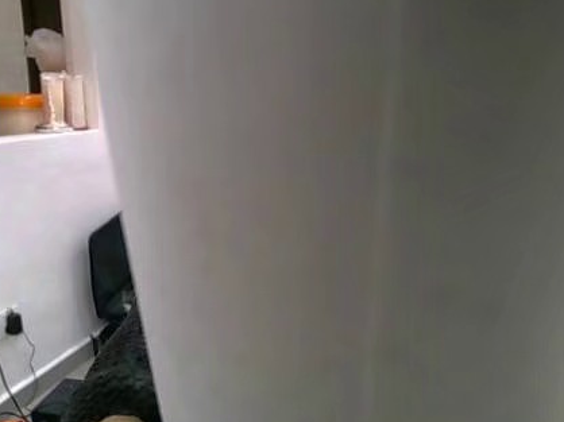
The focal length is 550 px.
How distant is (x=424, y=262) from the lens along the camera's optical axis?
50 millimetres

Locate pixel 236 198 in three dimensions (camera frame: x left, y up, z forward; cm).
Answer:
(0.4, 0.1, 5.2)

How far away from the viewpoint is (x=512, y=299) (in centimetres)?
5.1

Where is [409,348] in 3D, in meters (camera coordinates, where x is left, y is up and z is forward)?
(-0.012, -0.013, 0.053)

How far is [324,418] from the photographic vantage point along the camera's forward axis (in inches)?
2.16

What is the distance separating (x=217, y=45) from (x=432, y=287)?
3.0 cm

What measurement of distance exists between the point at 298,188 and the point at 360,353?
0.017 meters

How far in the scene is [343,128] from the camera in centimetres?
4.9

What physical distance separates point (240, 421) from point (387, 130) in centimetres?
3.4

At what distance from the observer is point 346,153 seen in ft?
0.163

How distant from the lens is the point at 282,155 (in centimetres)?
5.0

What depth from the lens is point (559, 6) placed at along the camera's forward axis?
4.7 centimetres

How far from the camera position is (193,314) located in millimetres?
57

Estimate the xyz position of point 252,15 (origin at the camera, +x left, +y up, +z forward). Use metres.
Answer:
(0.003, 0.017, 0.049)

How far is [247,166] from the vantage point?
5.1cm

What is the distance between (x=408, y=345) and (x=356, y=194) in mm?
16
